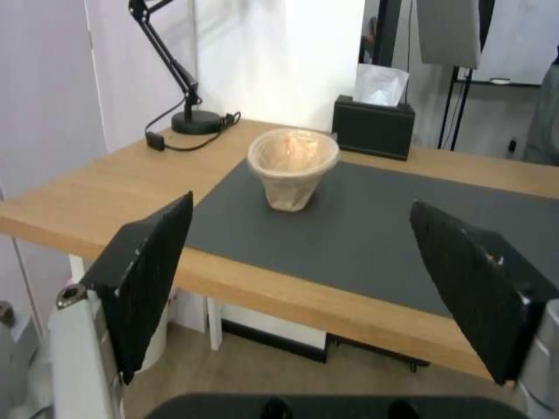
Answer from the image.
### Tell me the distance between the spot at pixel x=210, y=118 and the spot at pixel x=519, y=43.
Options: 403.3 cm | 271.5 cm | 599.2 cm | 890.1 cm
271.5 cm

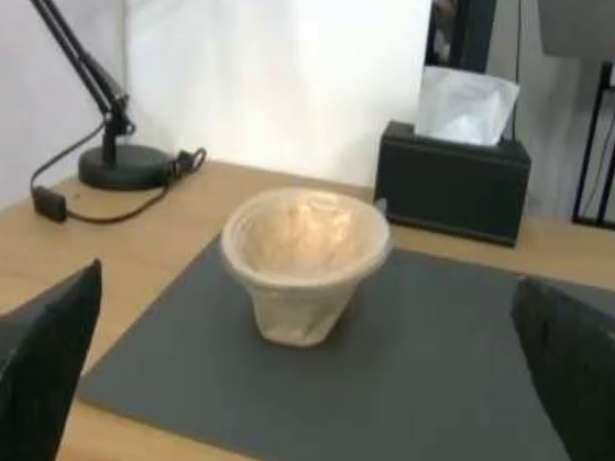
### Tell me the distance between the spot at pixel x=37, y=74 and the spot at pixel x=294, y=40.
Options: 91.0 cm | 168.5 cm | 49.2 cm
49.2 cm

